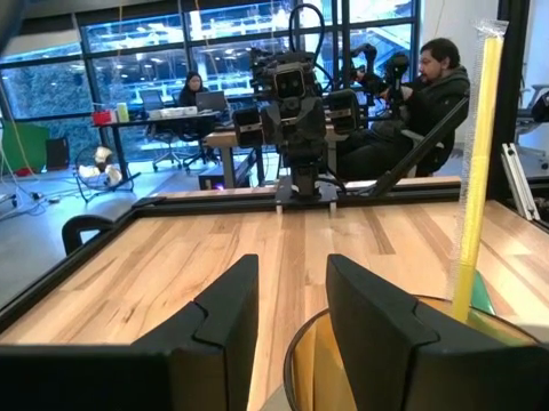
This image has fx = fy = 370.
I'm wondering how far the surface at x=256, y=206 is from the surface at x=55, y=272.
A: 376 millimeters
B: 562 millimeters

A

What distance is the surface at x=124, y=88 from the camera at?
A: 1240 millimeters
B: 2320 millimeters
C: 4341 millimeters

C

From this vantage point, how far off is the surface at x=38, y=152?
A: 4437 millimeters
B: 17913 millimeters
C: 8915 millimeters
D: 35995 millimeters

A

